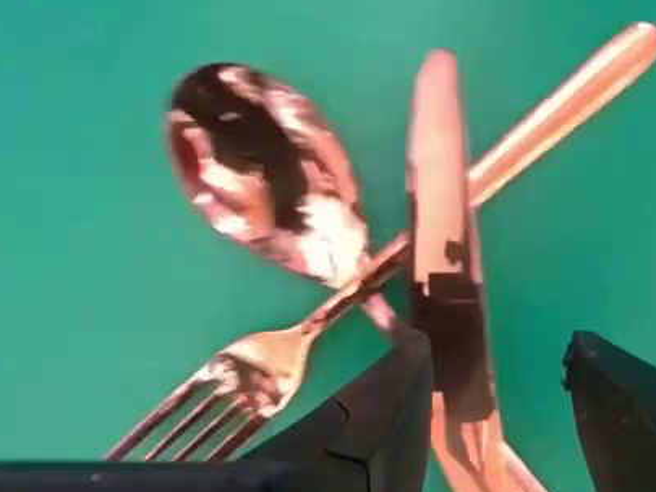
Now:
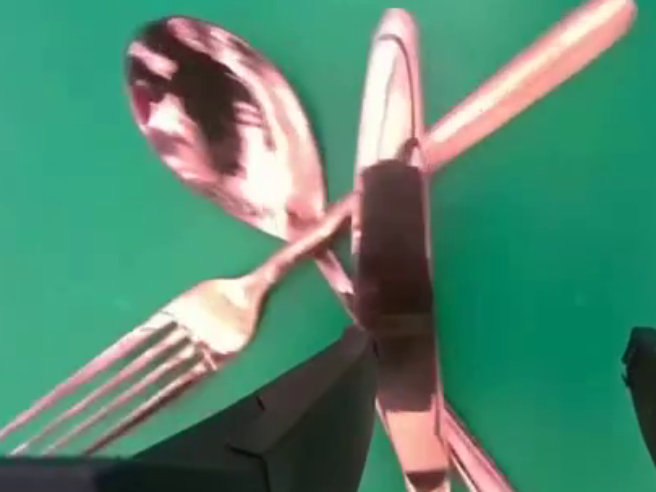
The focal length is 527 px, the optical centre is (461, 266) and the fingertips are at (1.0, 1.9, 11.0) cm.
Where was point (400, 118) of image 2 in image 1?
[446, 156]
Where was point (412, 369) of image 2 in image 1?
[473, 392]
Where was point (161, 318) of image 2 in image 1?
[206, 373]
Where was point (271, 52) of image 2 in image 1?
[314, 97]
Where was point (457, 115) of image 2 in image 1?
[498, 151]
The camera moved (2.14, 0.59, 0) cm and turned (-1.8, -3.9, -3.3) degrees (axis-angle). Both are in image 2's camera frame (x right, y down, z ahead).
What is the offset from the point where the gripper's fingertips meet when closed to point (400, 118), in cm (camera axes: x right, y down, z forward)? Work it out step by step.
Match in image 1: (446, 156)
Lens distortion: small
With the camera's turn undone = (446, 156) rotated by (1.8, 3.9, 3.3) degrees = (489, 139)
Parallax in x = 489 - 400 = 89 px
Pixels from centre = 489 - 461 = 28 px
Depth = (focal length * move right - pixels from centre * move ahead) / parallax = (527 * 2.14 - 28 * 0) / 89 = (1127.78 - 0) / 89 = 1127.78 / 89 = 12.7 cm
Right of the camera = (x - centre x) * depth / focal length = (400 - 461) * 12.7 / 527 = -1.5 cm
Down from the camera = (y - centre y) * depth / focal length = (118 - 266) * 12.7 / 527 = -3.6 cm
From the fingertips = (right, down, depth) - fingertips = (-1.5, -3.6, 12.7) - (1.0, 1.9, 11.0) = (-2.5, -5.5, 1.7) cm
If I closed now, would that point be between the fingertips? no
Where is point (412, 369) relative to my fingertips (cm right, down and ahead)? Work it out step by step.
Match in image 1: (473, 392)
Lens distortion: small
With the camera's turn undone = (473, 392) rotated by (1.8, 3.9, 3.3) degrees = (502, 377)
Parallax in x = 502 - 412 = 90 px
Pixels from centre = 502 - 461 = 41 px
Depth = (focal length * move right - pixels from centre * move ahead) / parallax = (527 * 2.14 - 41 * 0) / 90 = (1127.78 - 0) / 90 = 1127.78 / 90 = 12.5 cm
Right of the camera = (x - centre x) * depth / focal length = (412 - 461) * 12.5 / 527 = -1.2 cm
Down from the camera = (y - centre y) * depth / focal length = (369 - 266) * 12.5 / 527 = 2.4 cm
From the fingertips = (right, down, depth) - fingertips = (-1.2, 2.4, 12.5) - (1.0, 1.9, 11.0) = (-2.2, 0.5, 1.5) cm
If I closed now, would that point be between the fingertips? maybe
